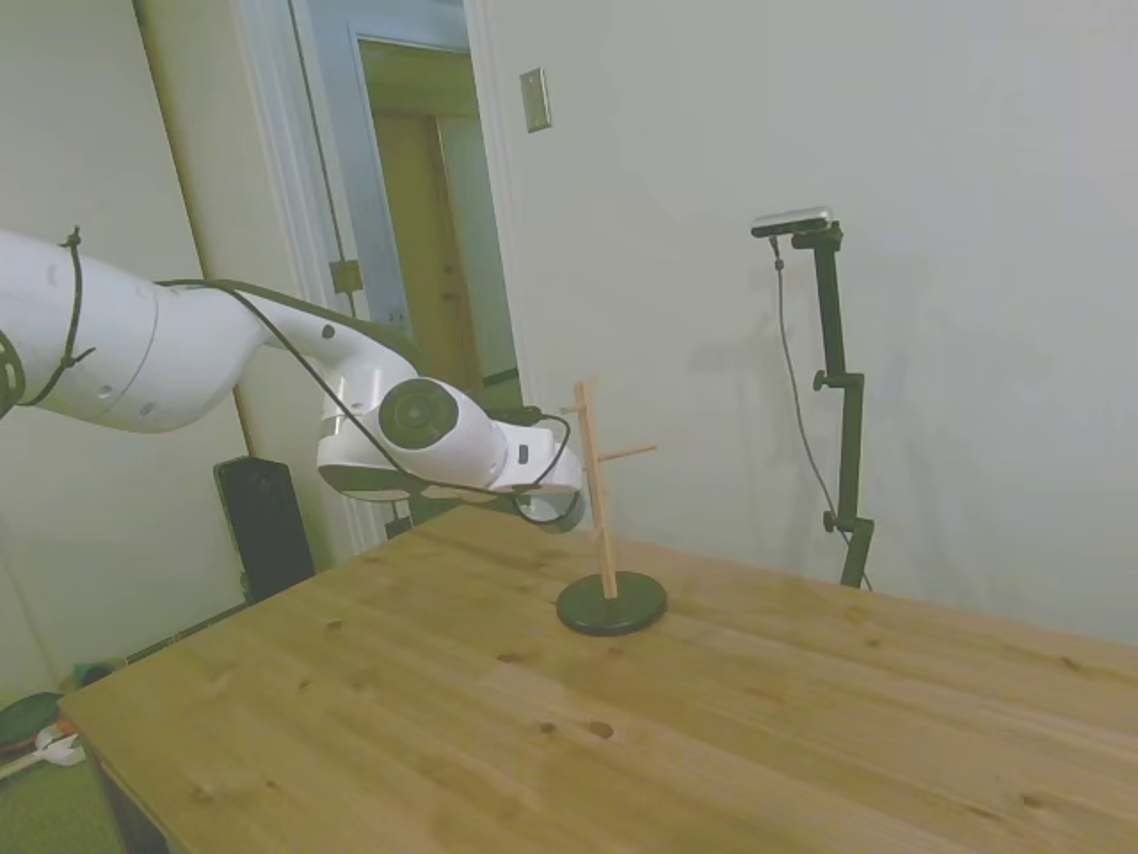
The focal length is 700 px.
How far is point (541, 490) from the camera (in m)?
0.82
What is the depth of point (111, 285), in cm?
46.6
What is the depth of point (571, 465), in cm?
79.0
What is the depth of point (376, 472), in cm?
66.2
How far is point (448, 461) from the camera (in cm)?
64.6
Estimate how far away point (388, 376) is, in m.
0.70
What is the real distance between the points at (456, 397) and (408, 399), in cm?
4.3
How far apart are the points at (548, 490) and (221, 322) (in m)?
0.41
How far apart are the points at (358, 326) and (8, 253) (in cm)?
29.7
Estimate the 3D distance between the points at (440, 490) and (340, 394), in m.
0.19
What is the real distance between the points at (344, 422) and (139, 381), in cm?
21.3
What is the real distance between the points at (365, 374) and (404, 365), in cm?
4.2
